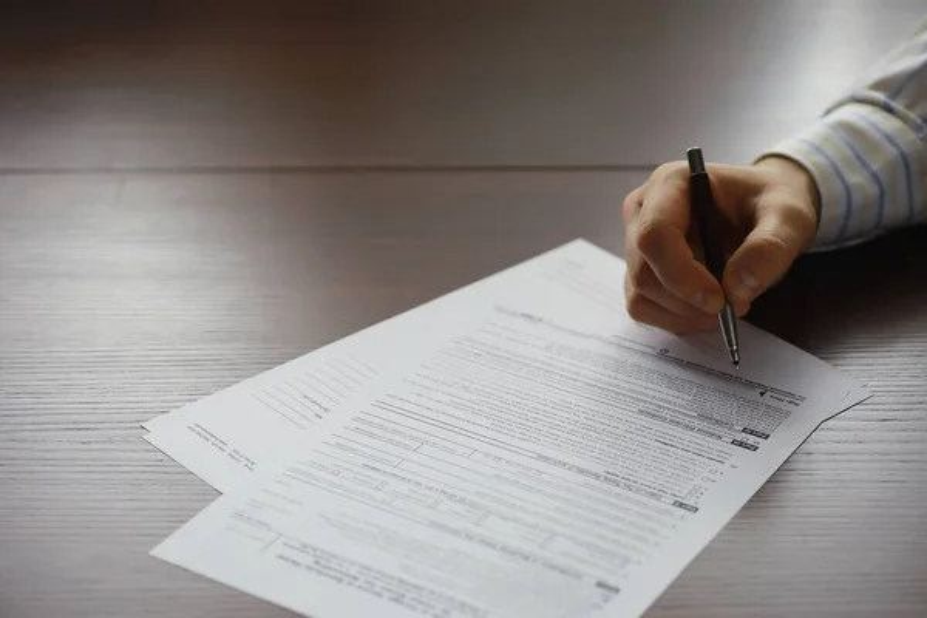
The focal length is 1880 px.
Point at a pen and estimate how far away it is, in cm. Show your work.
Position in the image: (711, 244)
Edges: (692, 149), (737, 368)
Size in pixels = √((737 - 692)² + (368 - 149)²) = 224 px
Actual size ≈ 12.5 cm
Depth = focal length × actual size / size in pixels = 1880 × 12.5 / 224 = 104.9 cm
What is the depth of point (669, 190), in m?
1.057
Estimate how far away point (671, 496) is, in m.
0.911
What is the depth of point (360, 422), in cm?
96.8
